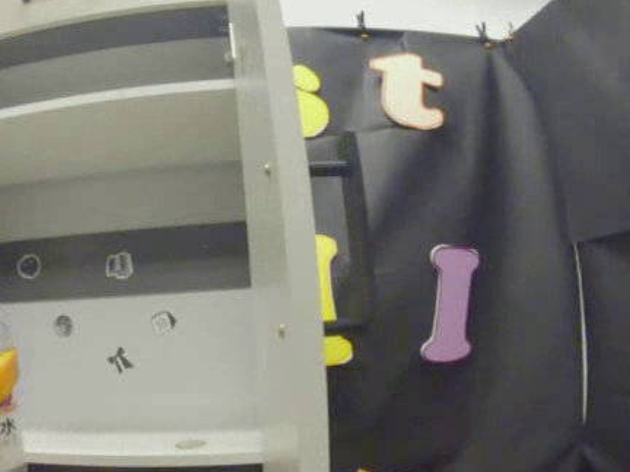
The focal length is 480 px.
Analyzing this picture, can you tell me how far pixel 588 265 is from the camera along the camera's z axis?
0.992 m

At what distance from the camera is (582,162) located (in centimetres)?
98.4

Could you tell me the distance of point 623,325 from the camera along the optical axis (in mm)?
883

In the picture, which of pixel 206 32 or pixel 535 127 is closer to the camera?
pixel 206 32

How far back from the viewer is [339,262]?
1.015m

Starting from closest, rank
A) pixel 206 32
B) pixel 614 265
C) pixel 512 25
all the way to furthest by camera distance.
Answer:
pixel 206 32, pixel 614 265, pixel 512 25

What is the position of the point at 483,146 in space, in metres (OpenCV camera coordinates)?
(0.432, -0.265, 1.122)

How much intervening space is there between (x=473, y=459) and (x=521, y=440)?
140mm

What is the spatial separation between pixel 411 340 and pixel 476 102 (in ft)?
2.300

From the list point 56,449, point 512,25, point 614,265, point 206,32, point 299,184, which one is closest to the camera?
point 299,184

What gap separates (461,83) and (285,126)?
42.71 inches

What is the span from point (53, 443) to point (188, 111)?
1.659 feet

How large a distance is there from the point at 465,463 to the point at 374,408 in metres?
0.325

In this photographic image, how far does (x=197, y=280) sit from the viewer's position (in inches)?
28.86

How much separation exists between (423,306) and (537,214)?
39.9 cm

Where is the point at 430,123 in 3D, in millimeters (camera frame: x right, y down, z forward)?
(296, -323, 1122)

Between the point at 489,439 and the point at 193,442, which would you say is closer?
the point at 193,442

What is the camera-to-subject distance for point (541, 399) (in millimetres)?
1028

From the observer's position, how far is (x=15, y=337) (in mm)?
674

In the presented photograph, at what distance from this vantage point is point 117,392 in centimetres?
68.4

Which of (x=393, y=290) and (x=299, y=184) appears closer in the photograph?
(x=299, y=184)

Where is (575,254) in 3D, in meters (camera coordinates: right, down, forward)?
(0.665, 0.026, 1.059)

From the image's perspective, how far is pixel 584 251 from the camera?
39.55 inches
